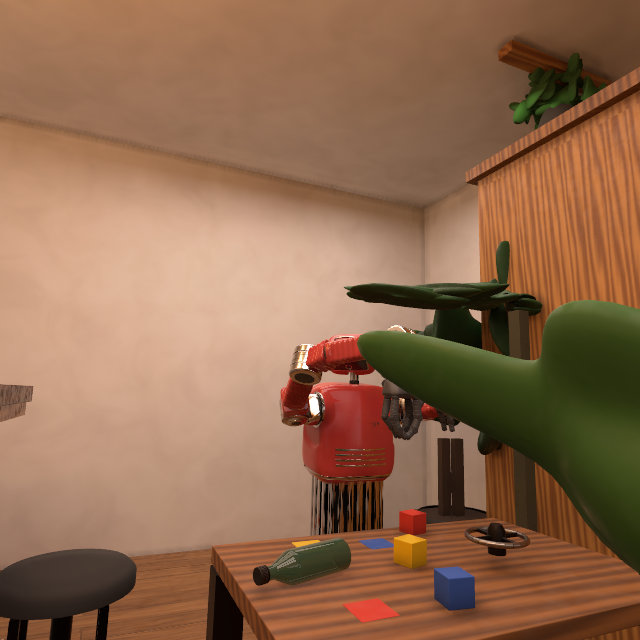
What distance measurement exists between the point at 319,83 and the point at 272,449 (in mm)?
2741

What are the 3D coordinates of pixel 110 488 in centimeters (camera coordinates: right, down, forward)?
(-149.8, 120.5, 340.1)

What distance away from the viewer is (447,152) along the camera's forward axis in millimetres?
3767

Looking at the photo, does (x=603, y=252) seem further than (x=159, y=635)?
No

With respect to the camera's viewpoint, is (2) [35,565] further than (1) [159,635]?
No

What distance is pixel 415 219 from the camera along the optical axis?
483.1 cm

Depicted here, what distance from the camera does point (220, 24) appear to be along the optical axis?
2522mm

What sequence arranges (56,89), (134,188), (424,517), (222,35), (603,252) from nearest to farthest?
(424,517), (603,252), (222,35), (56,89), (134,188)

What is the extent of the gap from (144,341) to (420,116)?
8.506 feet

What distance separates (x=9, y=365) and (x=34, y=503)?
94.8 cm

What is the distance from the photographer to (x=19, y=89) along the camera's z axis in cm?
311.8

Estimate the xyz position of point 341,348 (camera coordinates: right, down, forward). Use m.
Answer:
(0.059, 0.078, 1.305)

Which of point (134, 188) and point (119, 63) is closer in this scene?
point (119, 63)

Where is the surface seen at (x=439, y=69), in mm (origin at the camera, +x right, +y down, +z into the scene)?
(708, -1485, 2820)

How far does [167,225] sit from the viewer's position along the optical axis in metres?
3.812

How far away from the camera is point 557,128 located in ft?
7.712

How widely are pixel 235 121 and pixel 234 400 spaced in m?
2.121

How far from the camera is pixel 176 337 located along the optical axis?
372.5cm

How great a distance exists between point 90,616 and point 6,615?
5.178 ft

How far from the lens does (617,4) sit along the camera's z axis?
7.633 ft

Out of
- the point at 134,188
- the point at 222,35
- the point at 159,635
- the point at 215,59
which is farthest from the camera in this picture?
the point at 134,188

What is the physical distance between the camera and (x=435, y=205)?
4.726 m

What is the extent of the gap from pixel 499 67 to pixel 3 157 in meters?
3.390
